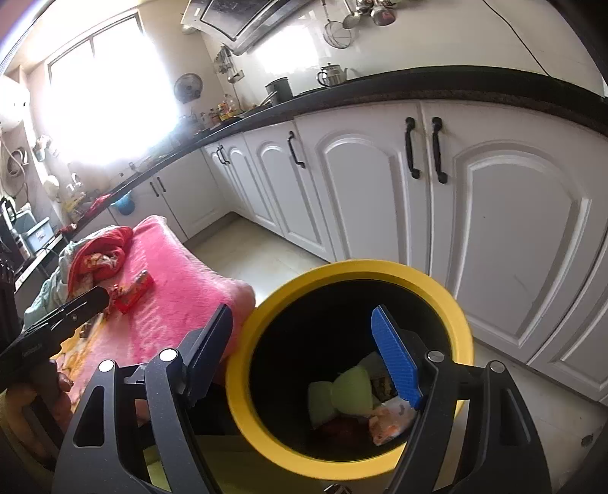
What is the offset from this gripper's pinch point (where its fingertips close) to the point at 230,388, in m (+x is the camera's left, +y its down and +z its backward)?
(0.081, 0.117, -0.088)

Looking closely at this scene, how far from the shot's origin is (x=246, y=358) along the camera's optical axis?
256mm

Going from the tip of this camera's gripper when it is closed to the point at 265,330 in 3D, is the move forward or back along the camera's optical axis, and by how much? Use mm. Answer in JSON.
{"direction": "forward", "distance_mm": 166}

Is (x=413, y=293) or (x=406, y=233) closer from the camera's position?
(x=413, y=293)

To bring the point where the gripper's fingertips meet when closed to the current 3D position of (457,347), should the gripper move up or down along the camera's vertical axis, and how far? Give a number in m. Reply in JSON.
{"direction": "down", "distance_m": 0.061}

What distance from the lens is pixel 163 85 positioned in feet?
4.962

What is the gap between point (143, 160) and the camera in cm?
167.1

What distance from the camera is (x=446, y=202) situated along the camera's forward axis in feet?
1.307

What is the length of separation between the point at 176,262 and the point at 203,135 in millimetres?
1677

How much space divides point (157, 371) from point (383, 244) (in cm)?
65.0

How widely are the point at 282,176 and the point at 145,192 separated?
3.857 ft

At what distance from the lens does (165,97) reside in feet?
5.191

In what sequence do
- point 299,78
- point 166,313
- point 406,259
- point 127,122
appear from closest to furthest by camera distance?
point 166,313, point 406,259, point 299,78, point 127,122

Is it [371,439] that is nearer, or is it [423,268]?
[371,439]

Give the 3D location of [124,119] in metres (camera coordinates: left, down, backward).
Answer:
(1.654, -1.210, -1.442)

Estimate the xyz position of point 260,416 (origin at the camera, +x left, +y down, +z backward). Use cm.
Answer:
(4.6, 18.3, -20.6)

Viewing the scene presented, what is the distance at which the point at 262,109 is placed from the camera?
36.06 inches

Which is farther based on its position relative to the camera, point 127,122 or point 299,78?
point 127,122

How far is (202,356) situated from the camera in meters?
0.083

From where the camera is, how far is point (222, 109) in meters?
1.657

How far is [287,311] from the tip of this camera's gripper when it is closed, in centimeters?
19.6

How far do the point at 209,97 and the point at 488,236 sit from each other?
95.09 inches

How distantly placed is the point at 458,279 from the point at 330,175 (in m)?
0.449

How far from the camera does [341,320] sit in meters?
0.353

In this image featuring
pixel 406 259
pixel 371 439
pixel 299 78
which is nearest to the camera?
pixel 371 439

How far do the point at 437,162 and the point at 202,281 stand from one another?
17.54 inches

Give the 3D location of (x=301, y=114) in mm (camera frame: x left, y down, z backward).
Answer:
(2, -374, -572)
